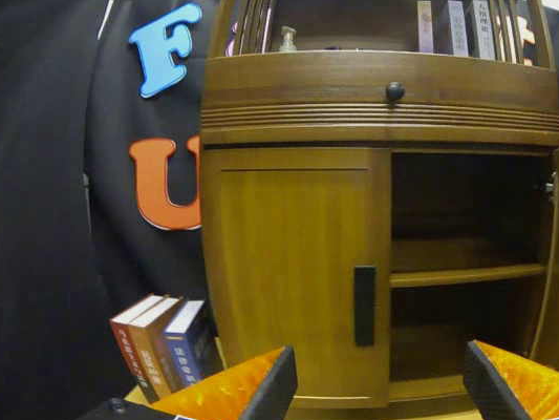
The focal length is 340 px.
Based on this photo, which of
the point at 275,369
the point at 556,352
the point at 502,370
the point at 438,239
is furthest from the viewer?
the point at 438,239

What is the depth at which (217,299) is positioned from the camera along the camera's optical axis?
0.51m

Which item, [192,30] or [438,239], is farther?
[192,30]

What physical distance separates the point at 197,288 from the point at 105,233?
0.37 m

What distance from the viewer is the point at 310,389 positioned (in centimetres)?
51.5

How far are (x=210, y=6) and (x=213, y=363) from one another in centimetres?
114.7

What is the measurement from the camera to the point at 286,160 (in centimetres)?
45.6

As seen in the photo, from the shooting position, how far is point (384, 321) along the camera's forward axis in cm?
46.2

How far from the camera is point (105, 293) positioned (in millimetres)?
987

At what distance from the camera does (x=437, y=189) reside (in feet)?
2.49

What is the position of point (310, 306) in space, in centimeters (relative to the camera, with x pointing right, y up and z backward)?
(4.1, -16.3, -48.4)

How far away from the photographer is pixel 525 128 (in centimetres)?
37.8

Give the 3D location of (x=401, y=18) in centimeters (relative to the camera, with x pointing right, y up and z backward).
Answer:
(28.5, 59.4, -72.8)

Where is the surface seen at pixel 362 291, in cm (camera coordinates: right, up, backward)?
(11.1, -13.0, -44.6)

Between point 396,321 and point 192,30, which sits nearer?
point 396,321

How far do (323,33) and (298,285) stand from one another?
714mm

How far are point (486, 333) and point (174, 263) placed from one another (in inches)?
35.44

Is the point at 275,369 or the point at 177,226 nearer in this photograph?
the point at 275,369

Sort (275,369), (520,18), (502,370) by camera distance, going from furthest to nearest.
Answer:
(520,18)
(275,369)
(502,370)

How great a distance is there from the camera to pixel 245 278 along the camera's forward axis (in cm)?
49.6

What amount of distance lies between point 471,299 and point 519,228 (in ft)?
1.19

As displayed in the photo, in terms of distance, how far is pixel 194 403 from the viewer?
0.333 ft

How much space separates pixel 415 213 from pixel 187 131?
701 millimetres
